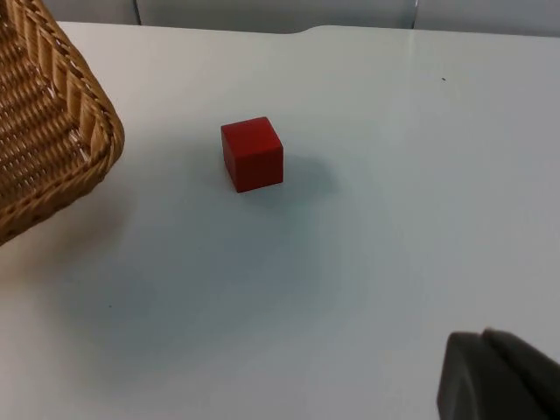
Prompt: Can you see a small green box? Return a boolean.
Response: false

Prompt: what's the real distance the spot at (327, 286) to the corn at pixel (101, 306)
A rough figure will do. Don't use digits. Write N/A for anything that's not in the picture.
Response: N/A

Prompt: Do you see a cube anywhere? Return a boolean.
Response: true

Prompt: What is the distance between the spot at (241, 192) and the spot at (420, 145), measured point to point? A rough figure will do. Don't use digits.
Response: twenty centimetres

